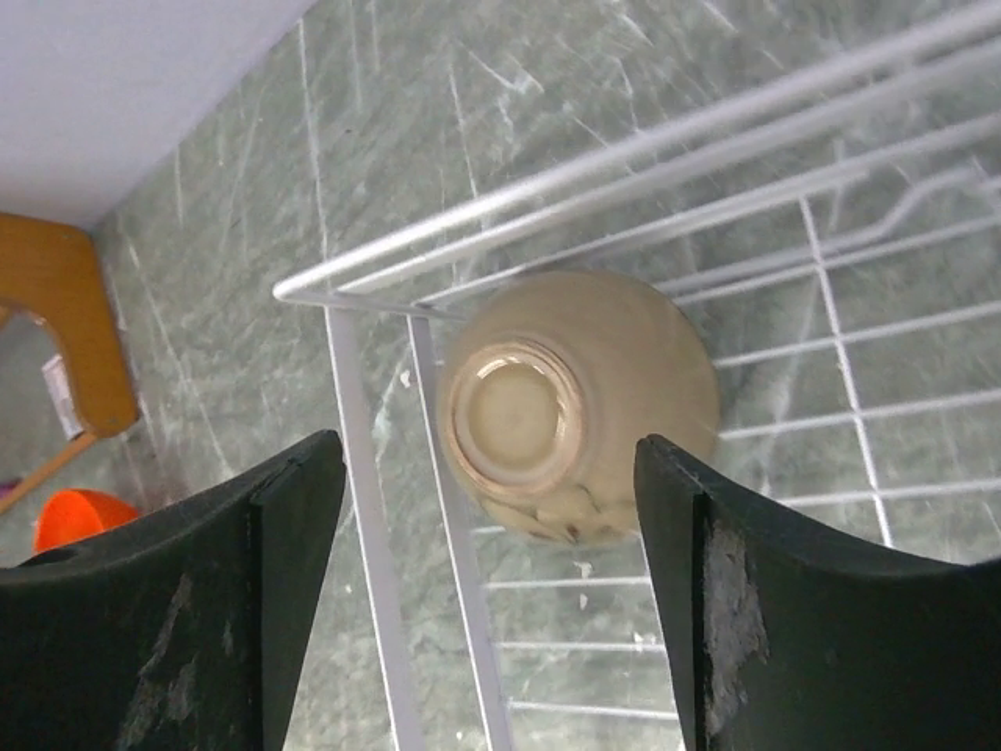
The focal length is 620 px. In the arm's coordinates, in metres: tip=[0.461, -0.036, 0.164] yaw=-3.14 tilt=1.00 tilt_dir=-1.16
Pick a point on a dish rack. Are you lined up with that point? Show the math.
Dish rack: pixel (884, 132)
Where the gripper would land, going straight down: (586, 426)
Error right in the image ≈ 0.080 m
Error up in the image ≈ 0.113 m
Image right, in the arm's axes = (cos(yaw), sin(yaw)) = (cos(-3.14), sin(-3.14)) = (-1.000, -0.002)
Image up, in the arm's axes = (-sin(yaw), cos(yaw)) = (0.002, -1.000)
Move = error right × image right + error up × image up = 0.080 × (-1.000, -0.002) + 0.113 × (0.002, -1.000) = (-0.080, -0.113) m
Target = tip + move = (0.461, -0.036) + (-0.080, -0.113) = (0.381, -0.149) m
Length of the move = √((-0.080)² + (-0.113)²) = 0.138 m
Lined up (within 0.02 m)? 0.138 ≥ 0.02, so no
